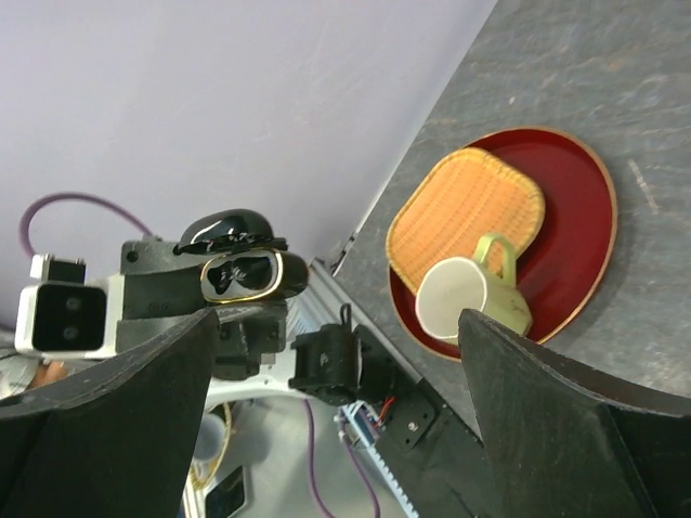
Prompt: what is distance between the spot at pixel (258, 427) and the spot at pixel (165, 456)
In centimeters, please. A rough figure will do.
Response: 73

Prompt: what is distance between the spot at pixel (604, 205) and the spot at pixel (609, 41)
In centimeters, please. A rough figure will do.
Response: 22

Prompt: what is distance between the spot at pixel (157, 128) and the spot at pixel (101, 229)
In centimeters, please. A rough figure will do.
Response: 18

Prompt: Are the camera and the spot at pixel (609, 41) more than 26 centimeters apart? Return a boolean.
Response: True

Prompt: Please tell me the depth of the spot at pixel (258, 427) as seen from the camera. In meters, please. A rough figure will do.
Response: 0.77

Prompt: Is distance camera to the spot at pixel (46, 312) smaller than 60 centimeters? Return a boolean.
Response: True

